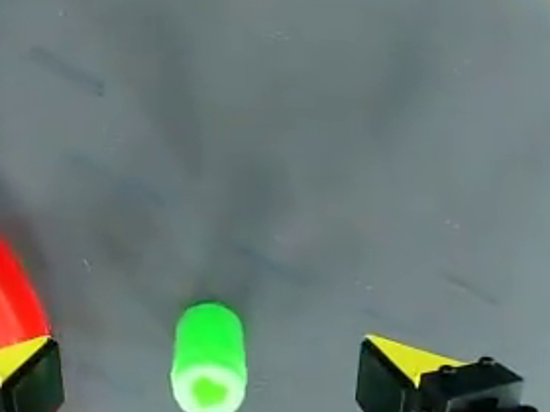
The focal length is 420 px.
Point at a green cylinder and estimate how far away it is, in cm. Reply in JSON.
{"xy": [211, 360], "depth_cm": 12.2}
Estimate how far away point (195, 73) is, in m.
0.169
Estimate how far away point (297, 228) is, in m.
0.173
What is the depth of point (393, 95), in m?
0.171
